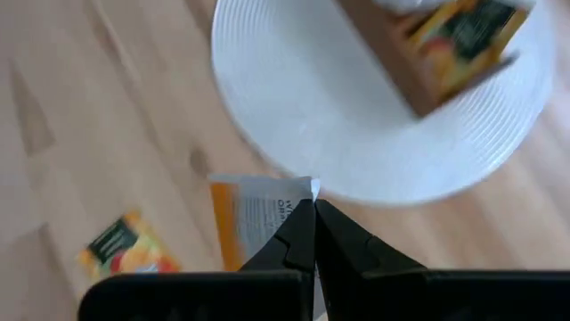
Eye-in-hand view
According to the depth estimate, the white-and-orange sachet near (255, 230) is 12.2 cm from the camera.
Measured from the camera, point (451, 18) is 25.6 cm away.
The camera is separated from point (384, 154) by 29.7 cm.
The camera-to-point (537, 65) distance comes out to 31.2 cm.
